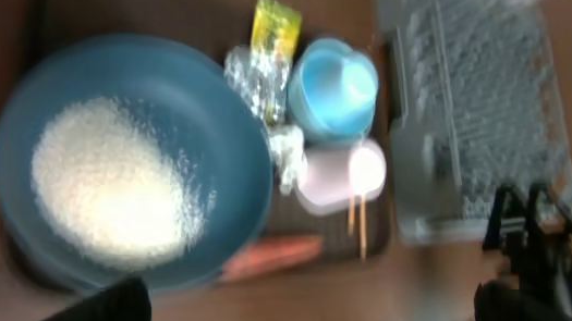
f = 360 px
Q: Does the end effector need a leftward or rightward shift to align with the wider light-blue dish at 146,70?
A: left
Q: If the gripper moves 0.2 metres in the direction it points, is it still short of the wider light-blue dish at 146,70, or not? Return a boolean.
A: true
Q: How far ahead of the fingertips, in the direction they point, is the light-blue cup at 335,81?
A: 0.310 metres
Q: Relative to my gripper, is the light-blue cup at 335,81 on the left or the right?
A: right
